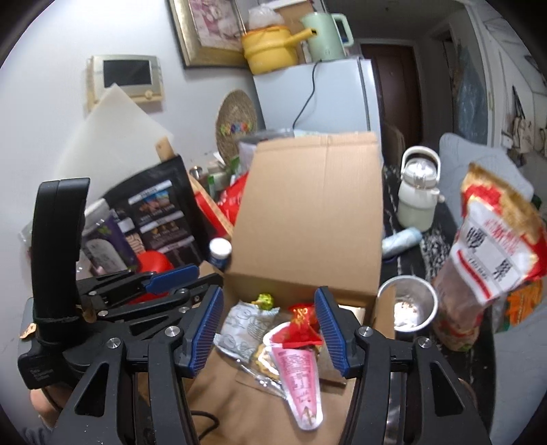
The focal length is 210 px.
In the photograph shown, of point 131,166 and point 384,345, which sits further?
point 131,166

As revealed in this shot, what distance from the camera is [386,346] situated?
0.065m

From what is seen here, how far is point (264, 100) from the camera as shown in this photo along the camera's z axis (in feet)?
2.615

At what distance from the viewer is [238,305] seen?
0.330 metres

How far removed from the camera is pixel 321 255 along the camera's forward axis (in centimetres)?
27.5

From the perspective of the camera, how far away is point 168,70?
0.447 metres

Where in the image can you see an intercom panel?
(127, 73)

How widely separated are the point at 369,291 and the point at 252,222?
201mm

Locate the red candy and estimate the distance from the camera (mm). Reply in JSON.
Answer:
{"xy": [302, 314], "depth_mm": 264}

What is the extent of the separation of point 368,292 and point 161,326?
23.2 cm

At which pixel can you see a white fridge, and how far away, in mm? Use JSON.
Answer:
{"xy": [314, 96], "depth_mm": 704}

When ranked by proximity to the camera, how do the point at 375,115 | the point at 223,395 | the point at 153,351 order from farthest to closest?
the point at 375,115, the point at 223,395, the point at 153,351

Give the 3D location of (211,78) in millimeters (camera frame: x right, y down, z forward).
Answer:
(-219, -589, 623)

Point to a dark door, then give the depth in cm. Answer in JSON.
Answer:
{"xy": [393, 85], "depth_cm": 228.3}

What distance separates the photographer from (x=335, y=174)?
29.9 cm

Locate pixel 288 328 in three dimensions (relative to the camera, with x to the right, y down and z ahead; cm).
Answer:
(2.7, 12.9, 26.7)

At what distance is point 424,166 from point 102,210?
57.6cm

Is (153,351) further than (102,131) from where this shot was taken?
No

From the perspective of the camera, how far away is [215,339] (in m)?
0.301

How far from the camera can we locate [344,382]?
0.196m

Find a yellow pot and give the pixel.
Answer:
(270, 49)

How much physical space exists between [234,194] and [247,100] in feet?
1.070
